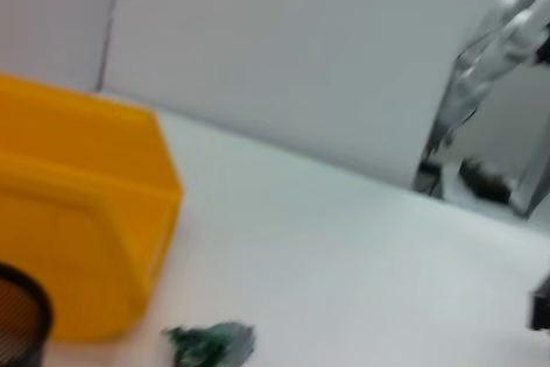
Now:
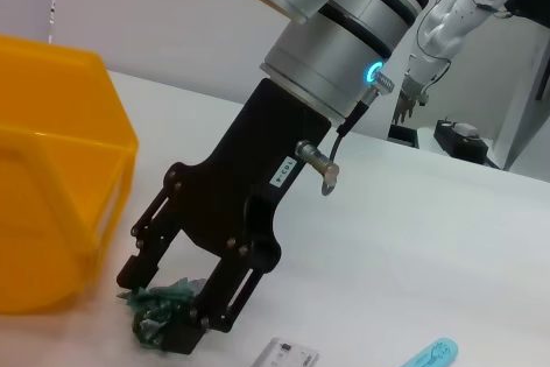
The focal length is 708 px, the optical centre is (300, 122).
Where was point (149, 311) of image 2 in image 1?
[188, 350]
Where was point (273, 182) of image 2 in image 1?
moved
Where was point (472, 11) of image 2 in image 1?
[501, 58]
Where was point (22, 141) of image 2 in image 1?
[94, 197]
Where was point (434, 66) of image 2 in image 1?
[461, 108]
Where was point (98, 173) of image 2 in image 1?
[147, 217]
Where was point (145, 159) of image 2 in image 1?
[185, 200]
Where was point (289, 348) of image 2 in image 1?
out of view
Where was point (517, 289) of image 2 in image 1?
[522, 348]
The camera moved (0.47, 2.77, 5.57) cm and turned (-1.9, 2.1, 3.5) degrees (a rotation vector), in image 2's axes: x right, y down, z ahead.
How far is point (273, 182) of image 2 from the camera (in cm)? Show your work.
Same point in image 1: it moved, so can't triangulate
Depth ≈ 38.6 cm
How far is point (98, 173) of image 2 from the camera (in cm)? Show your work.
Same point in image 1: (147, 217)
Lens distortion: small
With the camera's turn undone = (147, 217) rotated by (1.9, -2.1, -3.5) degrees = (126, 204)
Parallax in y = 204 - 173 = 31 px
Pixels from centre = 204 - 122 = 82 px
Depth = (focal length × move down - pixels from centre × move ahead) / parallax = (708 × 2.77 - 82 × 5.57) / 31 = (1961.16 - 456.74) / 31 = 1504.42 / 31 = 48.5 cm
